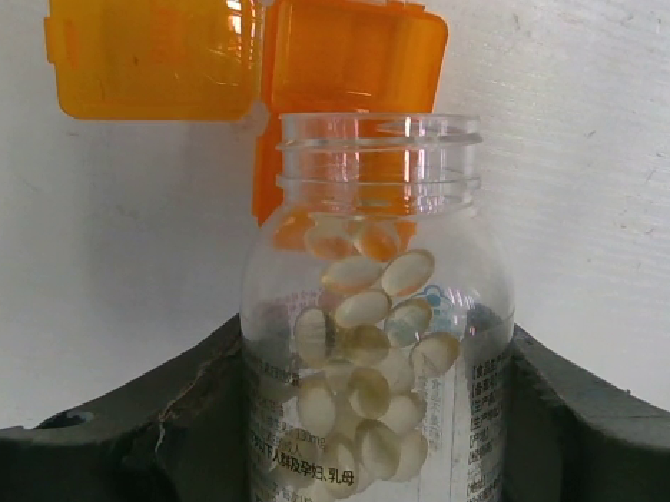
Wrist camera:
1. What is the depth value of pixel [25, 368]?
Approximately 19.0 cm.
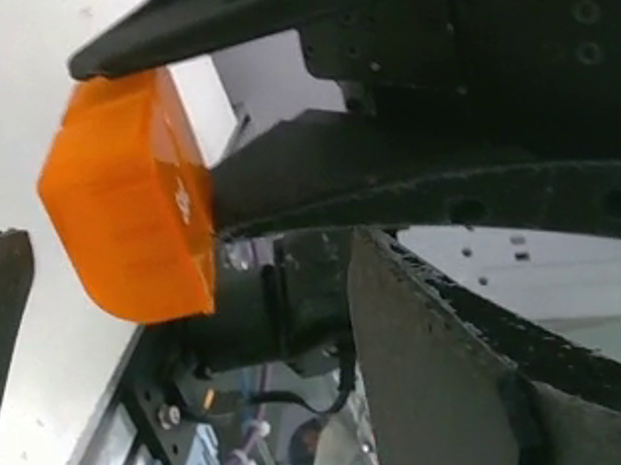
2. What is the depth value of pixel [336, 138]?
Approximately 21.2 cm.
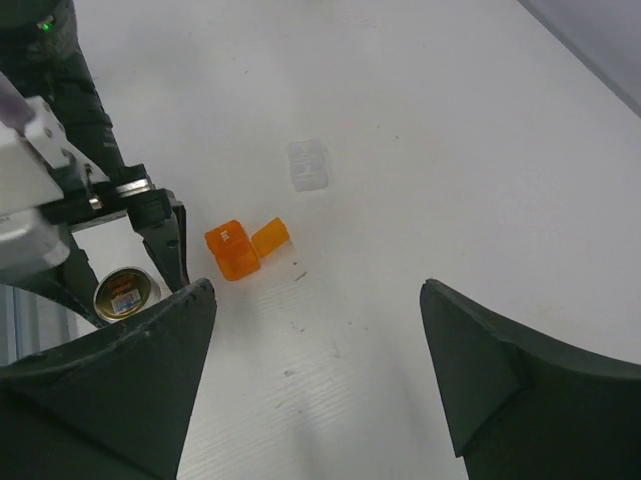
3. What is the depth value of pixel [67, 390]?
Approximately 6.3 cm.
